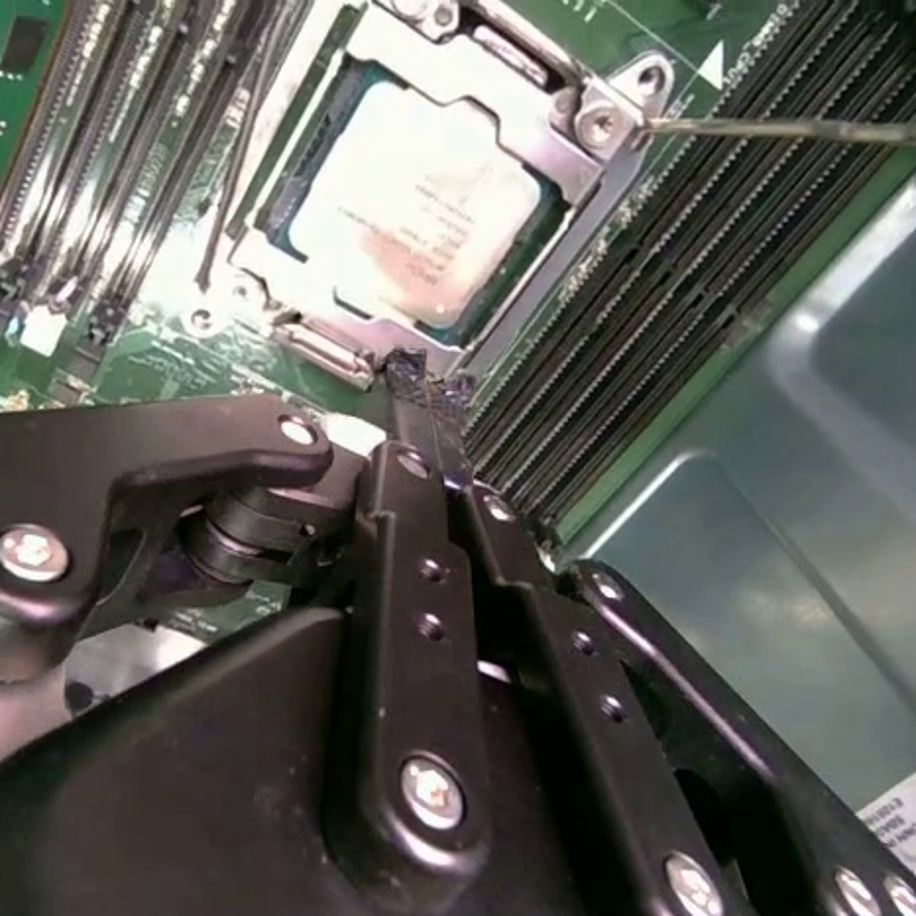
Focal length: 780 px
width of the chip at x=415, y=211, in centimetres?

4.3

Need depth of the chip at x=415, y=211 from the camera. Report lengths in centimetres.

16.4

